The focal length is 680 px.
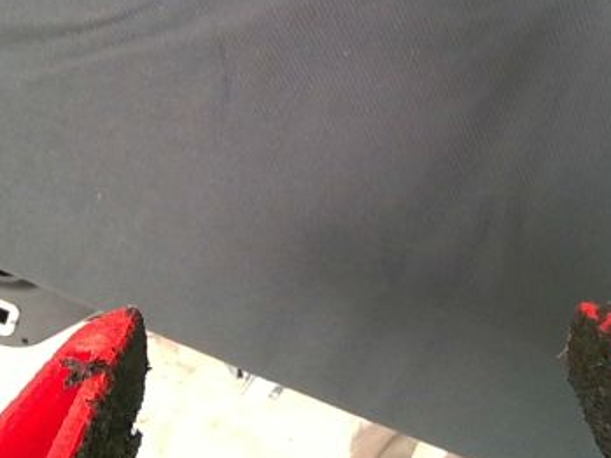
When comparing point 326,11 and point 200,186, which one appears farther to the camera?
point 200,186

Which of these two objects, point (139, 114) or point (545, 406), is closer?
point (139, 114)

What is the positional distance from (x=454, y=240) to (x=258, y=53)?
7.7cm

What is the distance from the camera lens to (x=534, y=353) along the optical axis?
0.21 metres

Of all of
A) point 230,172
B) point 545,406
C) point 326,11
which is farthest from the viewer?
point 545,406

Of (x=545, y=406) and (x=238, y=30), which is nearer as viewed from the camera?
(x=238, y=30)

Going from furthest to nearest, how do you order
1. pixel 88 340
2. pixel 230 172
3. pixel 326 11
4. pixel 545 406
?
1. pixel 545 406
2. pixel 230 172
3. pixel 326 11
4. pixel 88 340

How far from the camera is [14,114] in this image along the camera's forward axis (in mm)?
179

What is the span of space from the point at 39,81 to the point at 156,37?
0.114 ft

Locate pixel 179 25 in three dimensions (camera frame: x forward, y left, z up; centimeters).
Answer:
(16.5, 3.2, 5.1)

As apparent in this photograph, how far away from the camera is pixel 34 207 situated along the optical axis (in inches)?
7.64

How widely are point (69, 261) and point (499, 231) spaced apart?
0.415ft

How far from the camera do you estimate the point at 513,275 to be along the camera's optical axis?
0.20 meters

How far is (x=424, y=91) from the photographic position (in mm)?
172

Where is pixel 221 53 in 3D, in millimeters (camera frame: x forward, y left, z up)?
(169, 21, 45)

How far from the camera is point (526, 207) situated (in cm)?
18.8

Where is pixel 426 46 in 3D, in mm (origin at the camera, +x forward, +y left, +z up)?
(165, -30, 46)

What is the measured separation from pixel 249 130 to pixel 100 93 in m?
0.04

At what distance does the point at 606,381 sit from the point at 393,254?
110 mm

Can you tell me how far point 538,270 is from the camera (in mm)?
198

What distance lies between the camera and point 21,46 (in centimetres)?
16.9

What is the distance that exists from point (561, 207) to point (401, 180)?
4.5 cm

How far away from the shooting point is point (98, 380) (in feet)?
0.26
